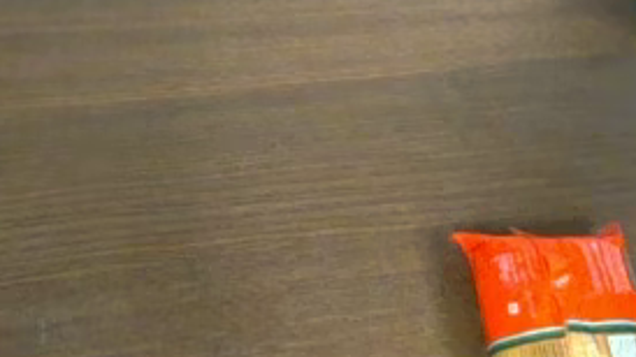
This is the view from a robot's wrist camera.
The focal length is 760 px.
Prompt: What's the front-to-back distance from point (196, 339) to point (358, 19), relative to the camera?
Response: 12.0 cm.

Prompt: What's the z-distance of point (186, 77) from the camera?
Response: 46.2 cm.

Prompt: how far is it point (107, 3) to point (80, 98)
Response: 7.5 cm.

Prompt: Tell me which of point (295, 17) and point (442, 249) is more distant from the lens.
Response: Point (295, 17).

Prompt: Please verify whether the lens is less than 100 cm from point (80, 98). Write 1 for yes and 0 for no.
Response: 1

Prompt: Need depth of point (107, 3) from the camera.
Response: 48.7 cm.

Prompt: Report the point-to-point distance between point (442, 249) and point (186, 77).
Response: 18.4 cm.

